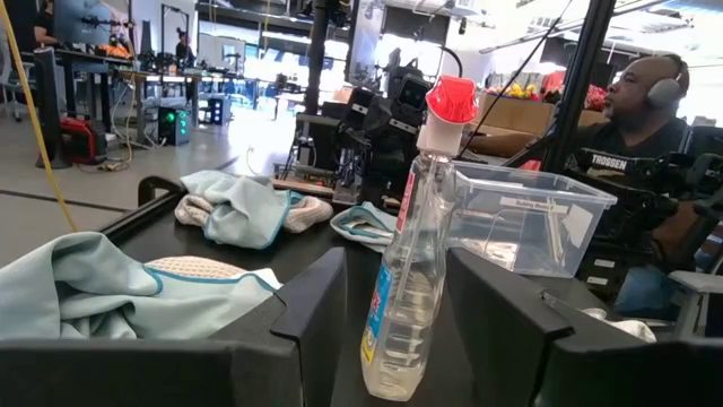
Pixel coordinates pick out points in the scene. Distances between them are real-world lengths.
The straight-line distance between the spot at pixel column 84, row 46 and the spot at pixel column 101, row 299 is 4.3 m.
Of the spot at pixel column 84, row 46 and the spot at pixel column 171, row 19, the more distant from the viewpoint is the spot at pixel column 171, row 19.
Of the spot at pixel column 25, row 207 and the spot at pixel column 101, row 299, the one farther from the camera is the spot at pixel column 25, row 207.
